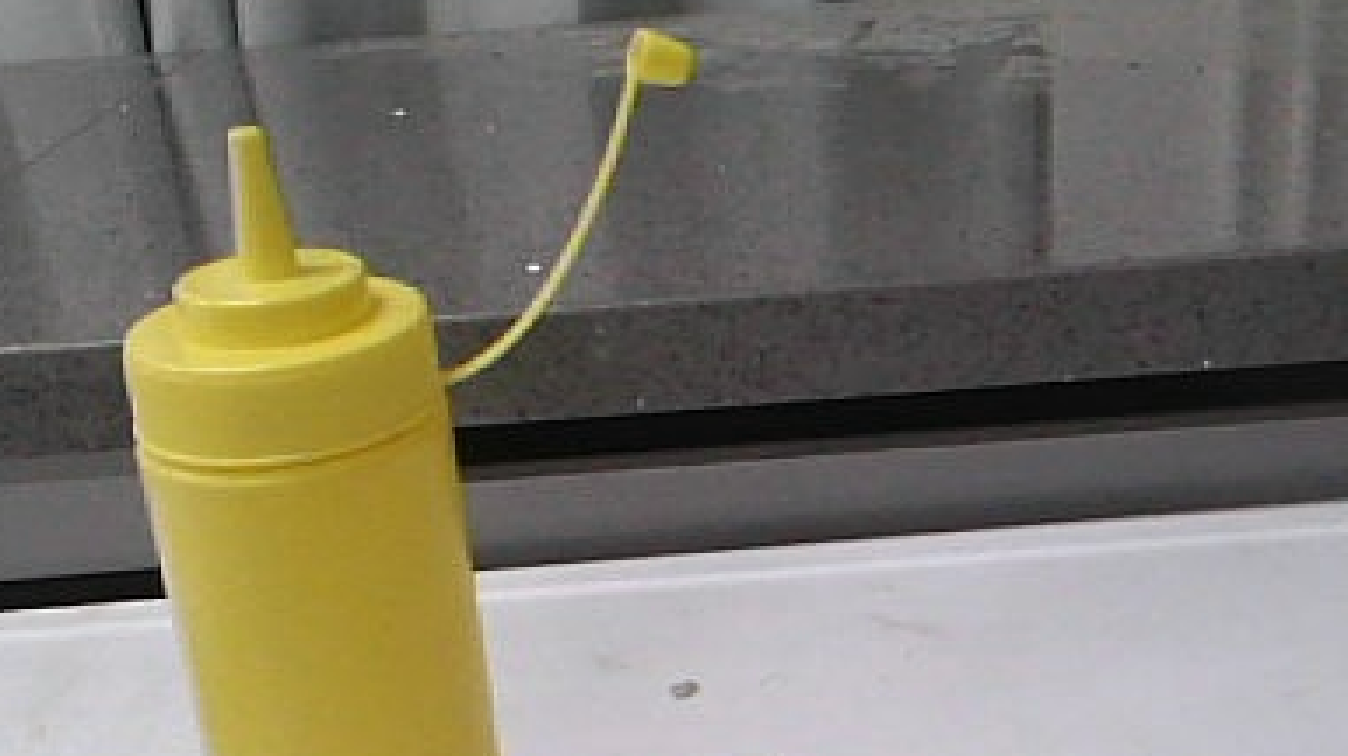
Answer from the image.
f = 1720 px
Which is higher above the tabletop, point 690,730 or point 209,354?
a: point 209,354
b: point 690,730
a
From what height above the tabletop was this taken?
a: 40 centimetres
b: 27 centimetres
b
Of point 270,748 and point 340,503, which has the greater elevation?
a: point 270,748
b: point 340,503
b
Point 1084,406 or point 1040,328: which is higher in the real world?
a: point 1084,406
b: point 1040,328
b
